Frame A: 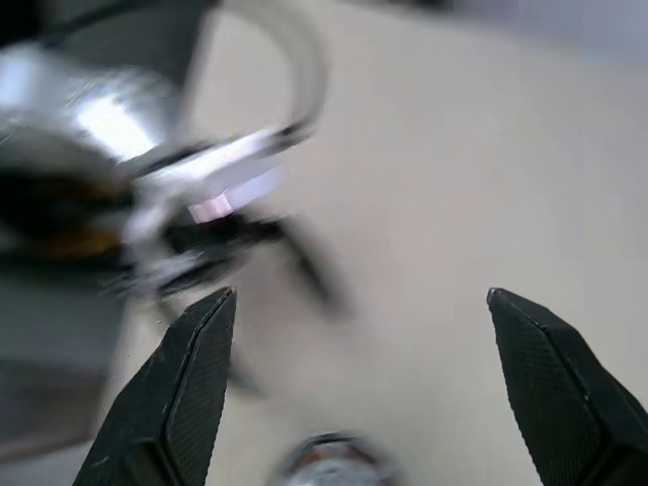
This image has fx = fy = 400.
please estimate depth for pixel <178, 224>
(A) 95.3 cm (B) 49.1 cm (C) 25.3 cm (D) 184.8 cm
(C)

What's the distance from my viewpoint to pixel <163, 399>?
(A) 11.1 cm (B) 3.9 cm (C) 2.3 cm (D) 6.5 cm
(D)

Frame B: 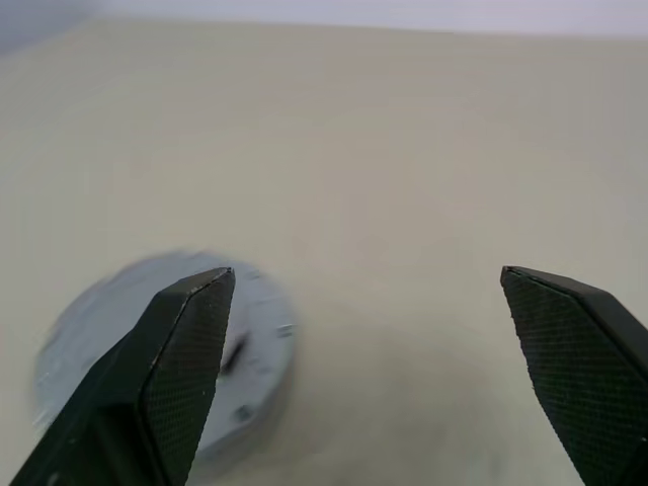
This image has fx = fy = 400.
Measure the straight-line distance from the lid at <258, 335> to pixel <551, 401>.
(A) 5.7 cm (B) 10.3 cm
(B)

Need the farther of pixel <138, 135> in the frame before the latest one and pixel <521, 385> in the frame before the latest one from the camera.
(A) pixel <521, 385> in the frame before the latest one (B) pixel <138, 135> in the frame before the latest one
(B)

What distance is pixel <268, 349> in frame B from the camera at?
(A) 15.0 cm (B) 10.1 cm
(A)

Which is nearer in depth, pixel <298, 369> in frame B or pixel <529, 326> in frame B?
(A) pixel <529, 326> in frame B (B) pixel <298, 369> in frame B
(A)

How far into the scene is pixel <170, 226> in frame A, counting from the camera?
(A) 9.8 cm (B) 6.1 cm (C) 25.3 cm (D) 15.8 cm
(C)

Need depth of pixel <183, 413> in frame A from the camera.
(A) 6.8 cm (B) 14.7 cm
(A)

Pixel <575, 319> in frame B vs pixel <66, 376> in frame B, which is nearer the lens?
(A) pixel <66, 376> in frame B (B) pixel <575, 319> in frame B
(B)

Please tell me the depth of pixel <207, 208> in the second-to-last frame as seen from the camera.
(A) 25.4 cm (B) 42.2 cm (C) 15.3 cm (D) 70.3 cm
(A)

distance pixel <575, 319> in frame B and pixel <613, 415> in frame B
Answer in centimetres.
1.7 cm.

